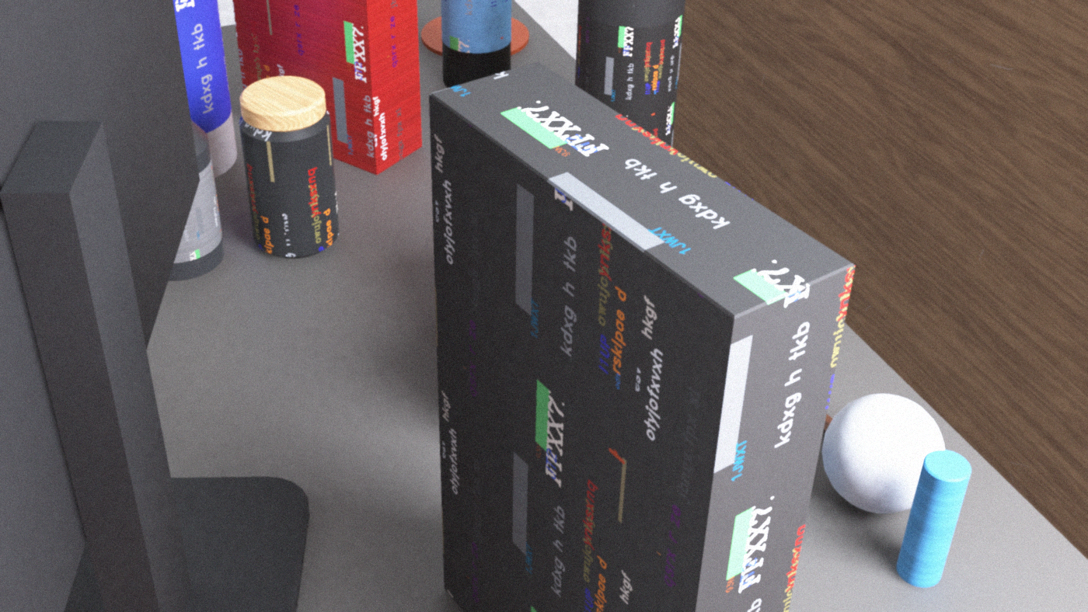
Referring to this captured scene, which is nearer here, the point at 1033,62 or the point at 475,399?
the point at 475,399

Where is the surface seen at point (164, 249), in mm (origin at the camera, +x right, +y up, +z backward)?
(-213, 32, -754)

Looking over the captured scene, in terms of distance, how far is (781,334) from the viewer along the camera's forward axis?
1.444ft

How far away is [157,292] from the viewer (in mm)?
736

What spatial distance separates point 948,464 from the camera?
0.680 meters

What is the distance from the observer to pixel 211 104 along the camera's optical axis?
1.011m

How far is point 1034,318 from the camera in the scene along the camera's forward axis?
41.48 inches

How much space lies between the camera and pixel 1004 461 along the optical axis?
1.128m

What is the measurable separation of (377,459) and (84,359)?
0.276 metres

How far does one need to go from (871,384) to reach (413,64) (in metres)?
0.431

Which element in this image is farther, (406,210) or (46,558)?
(406,210)

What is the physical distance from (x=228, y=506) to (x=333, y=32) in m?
0.408

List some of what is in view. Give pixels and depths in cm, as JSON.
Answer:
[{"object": "jar", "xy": [289, 166], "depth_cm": 90.4}, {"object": "ball", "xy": [879, 451], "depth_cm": 72.2}]

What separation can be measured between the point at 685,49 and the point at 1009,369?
0.556 m

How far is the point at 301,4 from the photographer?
1.005m

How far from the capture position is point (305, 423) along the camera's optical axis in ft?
2.667

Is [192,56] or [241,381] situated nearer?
[241,381]

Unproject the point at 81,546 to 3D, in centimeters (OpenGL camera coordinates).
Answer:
(-20.4, -10.6, -59.2)
